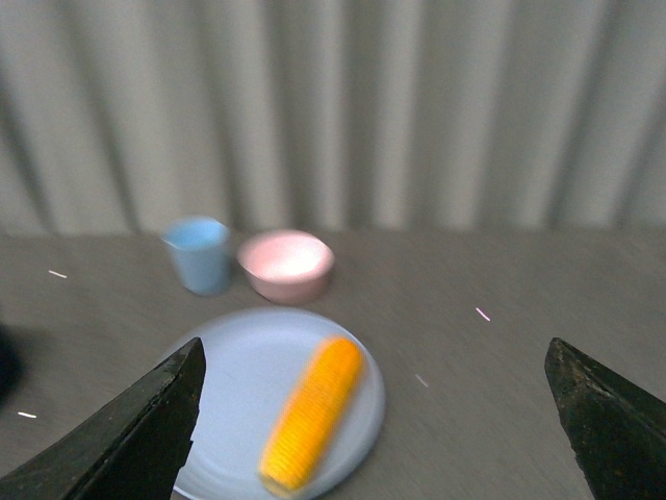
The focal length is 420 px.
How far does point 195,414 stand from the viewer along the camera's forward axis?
9.3cm

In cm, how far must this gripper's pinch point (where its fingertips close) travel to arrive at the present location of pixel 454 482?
31.6

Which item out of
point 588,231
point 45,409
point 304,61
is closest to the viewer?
point 45,409

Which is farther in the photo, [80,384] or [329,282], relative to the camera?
[329,282]

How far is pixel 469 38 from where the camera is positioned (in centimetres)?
59.6

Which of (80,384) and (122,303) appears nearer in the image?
(80,384)

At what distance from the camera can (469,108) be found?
64.1cm

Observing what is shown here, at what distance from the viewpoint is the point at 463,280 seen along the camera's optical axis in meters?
0.596

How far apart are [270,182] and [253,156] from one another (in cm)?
4.9

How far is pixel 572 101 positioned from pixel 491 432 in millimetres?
506

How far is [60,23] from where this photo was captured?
0.550 meters

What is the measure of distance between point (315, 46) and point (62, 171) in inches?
17.30

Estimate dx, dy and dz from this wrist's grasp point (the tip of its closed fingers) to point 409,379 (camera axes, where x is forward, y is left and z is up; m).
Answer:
(0.343, -0.073, -0.111)

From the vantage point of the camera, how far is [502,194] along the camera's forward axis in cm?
73.9

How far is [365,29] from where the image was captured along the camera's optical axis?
59.8cm

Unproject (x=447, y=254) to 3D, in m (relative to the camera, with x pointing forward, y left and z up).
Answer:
(0.659, -0.181, 0.001)

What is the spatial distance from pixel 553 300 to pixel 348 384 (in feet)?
1.097

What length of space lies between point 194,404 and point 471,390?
0.397m

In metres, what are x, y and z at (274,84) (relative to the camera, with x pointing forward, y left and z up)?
(0.605, 0.087, 0.249)

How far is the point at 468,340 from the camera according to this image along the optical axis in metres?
0.494

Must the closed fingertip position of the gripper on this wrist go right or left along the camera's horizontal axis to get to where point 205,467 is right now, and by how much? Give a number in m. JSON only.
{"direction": "left", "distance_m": 0.118}

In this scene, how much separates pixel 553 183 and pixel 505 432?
0.465 m

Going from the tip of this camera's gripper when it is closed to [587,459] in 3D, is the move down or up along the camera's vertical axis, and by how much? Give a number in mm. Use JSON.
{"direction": "down", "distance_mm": 20}

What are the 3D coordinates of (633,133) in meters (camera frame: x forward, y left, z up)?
(0.645, -0.471, 0.190)

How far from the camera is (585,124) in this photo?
66.6cm

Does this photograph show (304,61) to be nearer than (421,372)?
No

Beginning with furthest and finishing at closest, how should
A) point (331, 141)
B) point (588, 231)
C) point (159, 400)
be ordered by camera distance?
point (588, 231) → point (331, 141) → point (159, 400)
